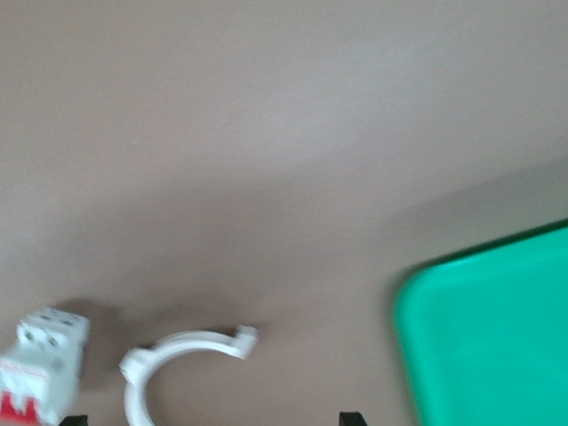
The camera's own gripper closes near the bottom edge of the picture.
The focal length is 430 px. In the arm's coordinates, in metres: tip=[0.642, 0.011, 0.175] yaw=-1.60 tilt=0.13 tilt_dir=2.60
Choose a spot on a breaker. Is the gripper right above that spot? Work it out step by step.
Breaker: pixel (37, 367)
Where the gripper would land: (241, 287)
Error right in the image ≈ -0.146 m
Error up in the image ≈ -0.045 m
Image right, in the arm's axes = (cos(yaw), sin(yaw)) = (cos(-1.60), sin(-1.60)) = (-0.029, -1.000)
Image up, in the arm's axes = (-sin(yaw), cos(yaw)) = (1.000, -0.029)
Move = error right × image right + error up × image up = -0.146 × (-0.029, -1.000) + (-0.045) × (1.000, -0.029) = (-0.041, 0.147) m
Target = tip + move = (0.642, 0.011) + (-0.041, 0.147) = (0.601, 0.158) m
Distance to move = √((-0.041)² + 0.147²) = 0.153 m
Lined up (within 0.02 m)? 0.153 ≥ 0.02, so no
